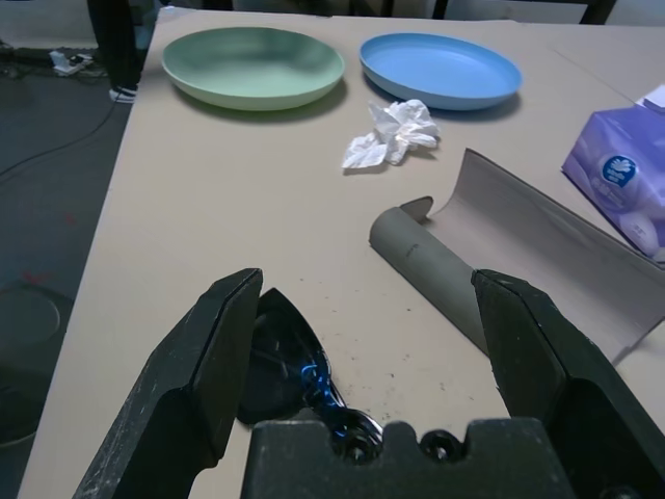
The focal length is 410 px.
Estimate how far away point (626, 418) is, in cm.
6.9
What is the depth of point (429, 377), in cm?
21.2
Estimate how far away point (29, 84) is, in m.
1.97
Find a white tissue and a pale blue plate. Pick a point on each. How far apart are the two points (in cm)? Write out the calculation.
White tissue: pixel (405, 127), depth ≈ 35.7 cm
Pale blue plate: pixel (451, 73), depth ≈ 49.6 cm
Difference across the image ≈ 13.4 cm
Depth difference = 49.6 − 35.7 = 13.9 cm
Straight-line distance = √(difference across the image² + depth difference²) = √(13.4² + 13.9²) = 19.3 cm
